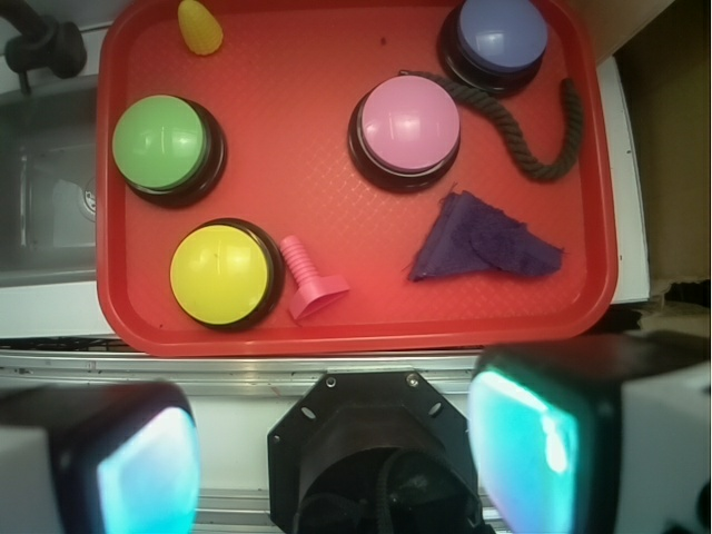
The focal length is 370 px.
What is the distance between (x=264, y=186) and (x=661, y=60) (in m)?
0.350

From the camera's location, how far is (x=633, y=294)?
0.309 meters

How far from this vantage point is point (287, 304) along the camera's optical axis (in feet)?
0.956

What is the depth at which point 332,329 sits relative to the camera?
0.290 metres

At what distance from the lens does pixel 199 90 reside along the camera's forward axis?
29.7 cm

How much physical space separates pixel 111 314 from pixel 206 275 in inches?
3.63

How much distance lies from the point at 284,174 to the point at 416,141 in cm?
10.6

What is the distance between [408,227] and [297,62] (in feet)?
0.541

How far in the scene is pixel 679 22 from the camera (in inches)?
9.60

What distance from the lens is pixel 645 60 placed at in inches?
11.24

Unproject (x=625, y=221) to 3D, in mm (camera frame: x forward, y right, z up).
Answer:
(308, 254, 45)

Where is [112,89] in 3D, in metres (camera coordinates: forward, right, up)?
(0.285, -0.184, 0.149)

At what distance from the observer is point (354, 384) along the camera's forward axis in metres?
0.272

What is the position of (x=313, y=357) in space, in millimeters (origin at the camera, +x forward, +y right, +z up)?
(288, -20, -67)

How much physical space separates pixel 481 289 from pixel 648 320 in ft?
0.512

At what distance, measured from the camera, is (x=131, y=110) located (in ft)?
0.867

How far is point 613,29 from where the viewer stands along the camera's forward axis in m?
0.267

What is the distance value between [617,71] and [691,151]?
0.341 feet
